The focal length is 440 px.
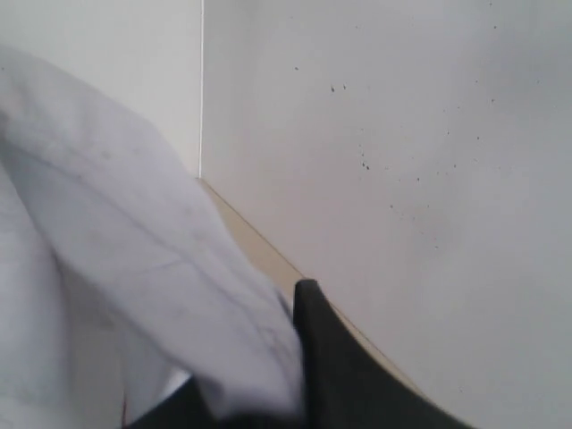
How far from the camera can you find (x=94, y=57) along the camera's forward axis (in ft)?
2.948

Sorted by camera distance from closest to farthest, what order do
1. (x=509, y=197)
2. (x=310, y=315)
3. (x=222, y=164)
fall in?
(x=310, y=315) < (x=509, y=197) < (x=222, y=164)

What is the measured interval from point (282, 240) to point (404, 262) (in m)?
0.336

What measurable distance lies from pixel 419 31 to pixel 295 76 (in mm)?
274

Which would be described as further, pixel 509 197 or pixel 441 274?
pixel 441 274

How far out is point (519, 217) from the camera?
54.6 centimetres

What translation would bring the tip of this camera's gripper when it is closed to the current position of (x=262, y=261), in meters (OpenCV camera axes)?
(-0.052, 0.112, 0.867)

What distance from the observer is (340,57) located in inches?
28.03

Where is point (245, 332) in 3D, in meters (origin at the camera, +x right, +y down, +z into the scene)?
(-0.008, 0.028, 0.090)

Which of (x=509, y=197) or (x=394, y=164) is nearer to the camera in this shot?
(x=509, y=197)

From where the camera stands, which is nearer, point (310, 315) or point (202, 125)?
point (310, 315)

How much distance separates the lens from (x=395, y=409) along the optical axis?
6.3 centimetres

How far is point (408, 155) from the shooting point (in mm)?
653

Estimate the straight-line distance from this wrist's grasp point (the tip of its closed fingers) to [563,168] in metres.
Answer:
0.487

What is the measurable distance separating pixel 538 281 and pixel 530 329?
2.81 inches

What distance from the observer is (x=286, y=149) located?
0.890 m

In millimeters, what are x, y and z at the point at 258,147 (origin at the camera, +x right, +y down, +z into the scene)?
(-57, -109, 966)

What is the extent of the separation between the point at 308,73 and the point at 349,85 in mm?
102

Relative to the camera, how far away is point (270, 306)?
0.101 meters

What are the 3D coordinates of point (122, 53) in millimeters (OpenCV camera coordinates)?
(-338, -300, 929)

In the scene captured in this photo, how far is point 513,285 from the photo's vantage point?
0.575 meters

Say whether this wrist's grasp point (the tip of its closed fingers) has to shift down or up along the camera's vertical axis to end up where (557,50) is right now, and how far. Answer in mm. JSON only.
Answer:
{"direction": "up", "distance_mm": 188}

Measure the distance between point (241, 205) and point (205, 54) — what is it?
1.221 feet

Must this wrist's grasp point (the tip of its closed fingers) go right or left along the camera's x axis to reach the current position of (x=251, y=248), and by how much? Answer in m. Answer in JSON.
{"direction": "left", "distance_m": 0.079}

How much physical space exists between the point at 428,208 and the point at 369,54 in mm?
247

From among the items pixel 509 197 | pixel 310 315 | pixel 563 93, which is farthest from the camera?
pixel 509 197

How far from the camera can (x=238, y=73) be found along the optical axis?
0.958 m
